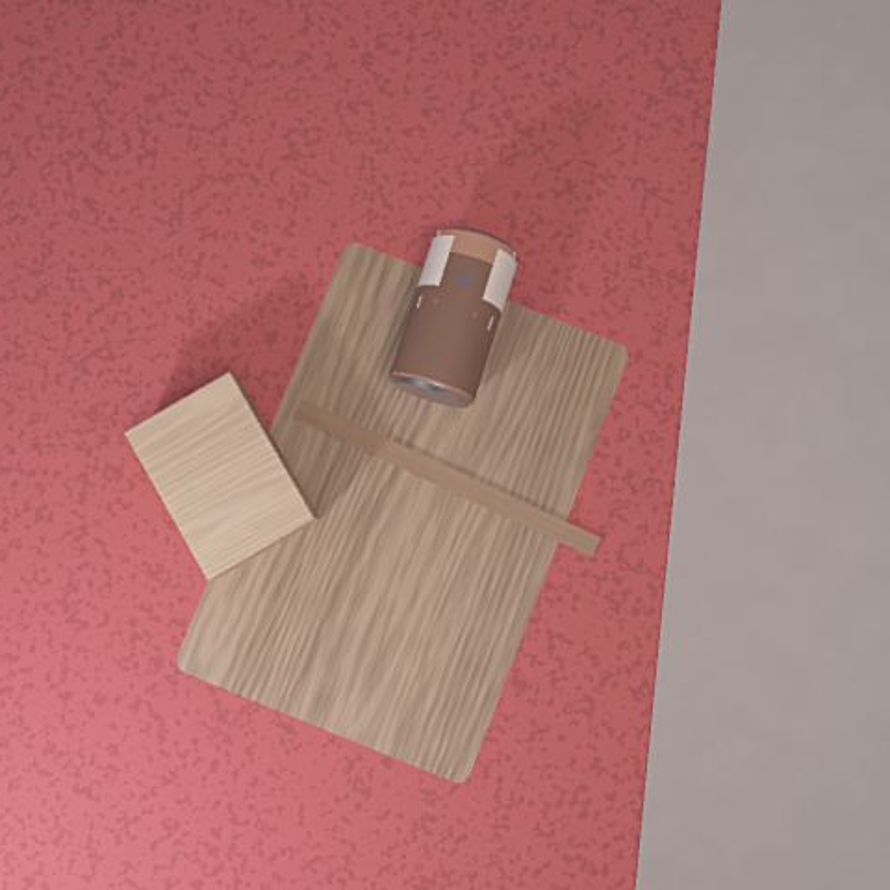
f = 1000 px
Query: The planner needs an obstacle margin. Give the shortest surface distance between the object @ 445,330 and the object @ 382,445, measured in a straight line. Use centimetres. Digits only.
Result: 3.8
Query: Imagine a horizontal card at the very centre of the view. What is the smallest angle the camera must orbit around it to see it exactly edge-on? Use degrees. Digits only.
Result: 84
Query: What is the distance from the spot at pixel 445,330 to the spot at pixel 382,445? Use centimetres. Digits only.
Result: 10.9
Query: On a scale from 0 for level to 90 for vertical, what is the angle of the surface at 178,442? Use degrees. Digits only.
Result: 0
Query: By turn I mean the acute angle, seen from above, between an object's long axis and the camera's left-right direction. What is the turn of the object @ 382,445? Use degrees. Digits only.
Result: 25
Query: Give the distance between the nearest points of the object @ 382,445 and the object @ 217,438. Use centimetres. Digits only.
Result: 2.1
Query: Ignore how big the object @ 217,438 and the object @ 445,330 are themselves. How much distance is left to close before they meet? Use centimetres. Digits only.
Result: 9.8
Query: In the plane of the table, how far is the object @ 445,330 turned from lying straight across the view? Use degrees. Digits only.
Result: 73
